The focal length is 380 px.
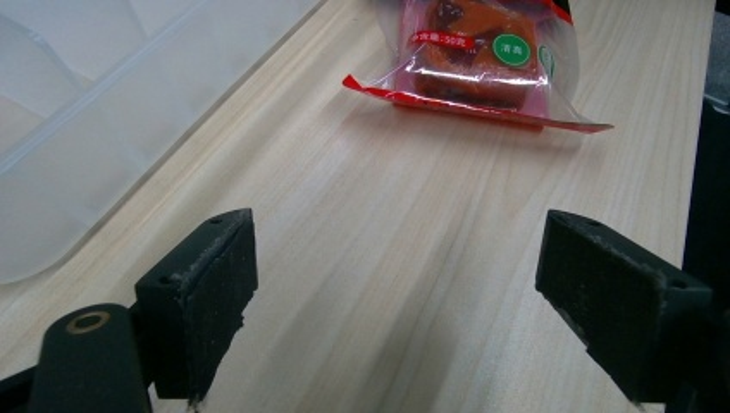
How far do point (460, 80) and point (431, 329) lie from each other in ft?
0.353

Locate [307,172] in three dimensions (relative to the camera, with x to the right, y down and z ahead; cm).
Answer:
(-2.4, -1.4, 15.7)

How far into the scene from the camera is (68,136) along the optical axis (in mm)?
104

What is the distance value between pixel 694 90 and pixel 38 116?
12.47 inches

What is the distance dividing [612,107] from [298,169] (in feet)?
0.521

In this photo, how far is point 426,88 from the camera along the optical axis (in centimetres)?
16.9

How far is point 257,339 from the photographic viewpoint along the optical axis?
126mm

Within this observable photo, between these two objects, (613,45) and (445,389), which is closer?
(445,389)

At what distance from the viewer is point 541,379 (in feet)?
0.417

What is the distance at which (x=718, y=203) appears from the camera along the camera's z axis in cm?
22.8

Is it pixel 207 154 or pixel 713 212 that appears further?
pixel 713 212

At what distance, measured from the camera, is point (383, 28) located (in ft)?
0.657

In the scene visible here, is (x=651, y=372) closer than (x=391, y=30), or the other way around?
(x=651, y=372)

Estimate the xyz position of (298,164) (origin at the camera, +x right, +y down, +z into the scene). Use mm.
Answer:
(-28, -18, 158)

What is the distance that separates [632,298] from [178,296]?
0.266ft

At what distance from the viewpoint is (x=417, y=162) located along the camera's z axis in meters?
0.163

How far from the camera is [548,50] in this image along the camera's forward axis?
0.180m

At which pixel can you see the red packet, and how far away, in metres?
(477, 59), 0.169 metres
